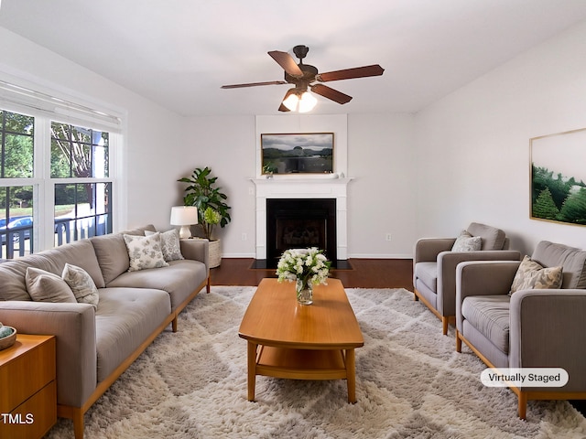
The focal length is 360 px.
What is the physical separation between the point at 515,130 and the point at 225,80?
3.02 m

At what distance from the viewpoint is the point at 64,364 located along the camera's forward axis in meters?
1.87

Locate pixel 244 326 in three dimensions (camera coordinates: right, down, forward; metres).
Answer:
(-0.31, 0.69, 2.30)

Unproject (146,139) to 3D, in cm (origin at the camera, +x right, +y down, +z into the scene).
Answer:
(-198, -108, 486)

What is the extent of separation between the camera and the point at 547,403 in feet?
7.05

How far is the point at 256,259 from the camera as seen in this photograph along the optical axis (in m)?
6.13

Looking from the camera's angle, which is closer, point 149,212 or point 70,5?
point 70,5

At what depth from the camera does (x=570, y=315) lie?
2.00 metres

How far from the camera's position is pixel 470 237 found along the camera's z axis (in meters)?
3.76

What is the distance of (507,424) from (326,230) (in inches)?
170

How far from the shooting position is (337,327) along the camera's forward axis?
7.55 feet

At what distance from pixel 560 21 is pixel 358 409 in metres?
3.03

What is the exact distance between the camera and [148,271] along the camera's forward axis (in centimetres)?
356

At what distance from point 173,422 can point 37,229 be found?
7.14 feet

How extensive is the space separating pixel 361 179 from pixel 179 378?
4.51m

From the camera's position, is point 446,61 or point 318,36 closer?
point 318,36

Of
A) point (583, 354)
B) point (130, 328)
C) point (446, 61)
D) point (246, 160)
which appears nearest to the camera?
point (583, 354)

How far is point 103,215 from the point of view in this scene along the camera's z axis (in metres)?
4.14

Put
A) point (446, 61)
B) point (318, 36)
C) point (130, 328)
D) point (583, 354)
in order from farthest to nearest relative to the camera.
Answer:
point (446, 61)
point (318, 36)
point (130, 328)
point (583, 354)

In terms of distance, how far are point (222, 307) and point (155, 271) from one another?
2.60ft

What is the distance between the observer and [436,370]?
2.54 metres

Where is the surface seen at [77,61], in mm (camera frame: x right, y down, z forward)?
(-2010, -1473, 3352)
